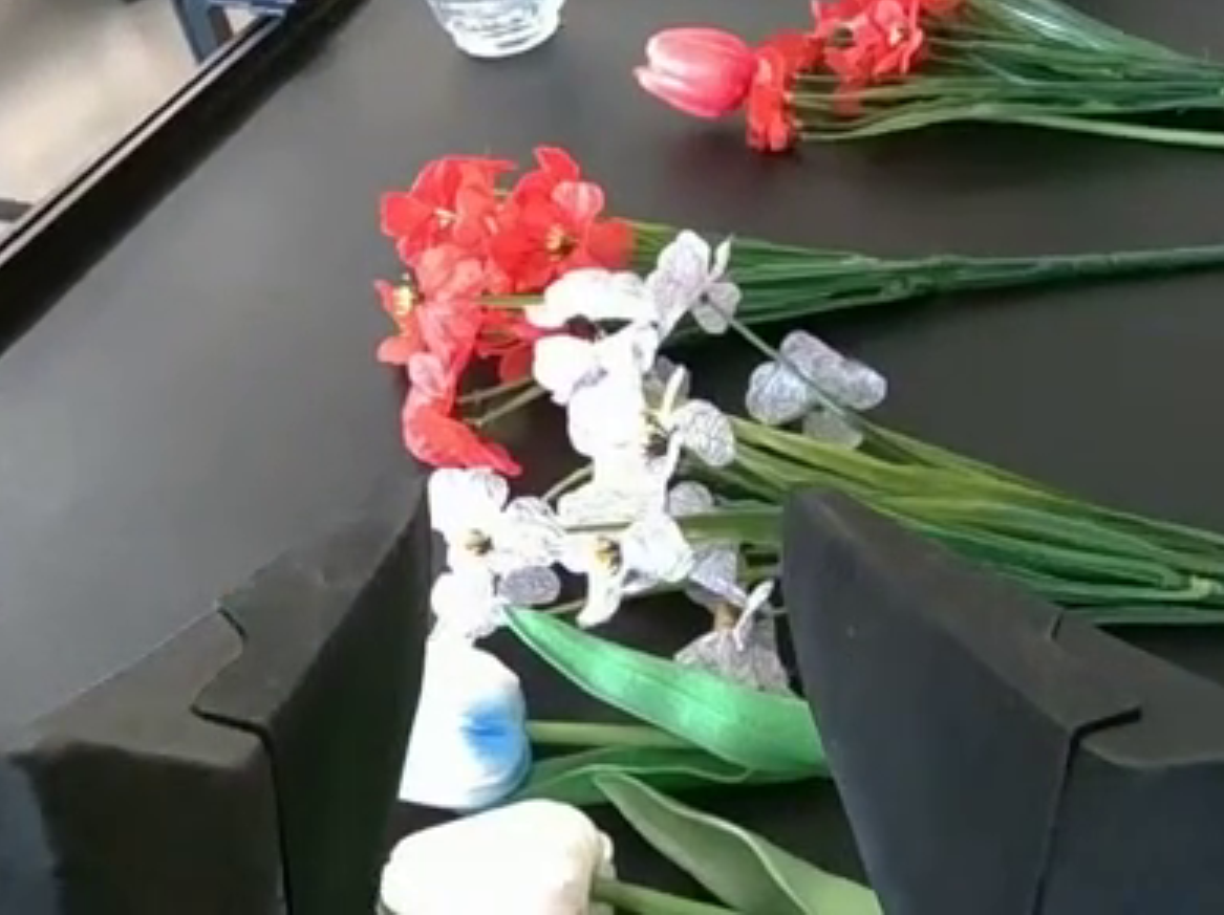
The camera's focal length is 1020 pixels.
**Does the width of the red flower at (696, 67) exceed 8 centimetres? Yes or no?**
No

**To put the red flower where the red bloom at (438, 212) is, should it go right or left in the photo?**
Left

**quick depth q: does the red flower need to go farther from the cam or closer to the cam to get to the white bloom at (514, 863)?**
Closer

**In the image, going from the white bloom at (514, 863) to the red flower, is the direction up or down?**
Up

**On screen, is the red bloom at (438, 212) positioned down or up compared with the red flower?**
Down

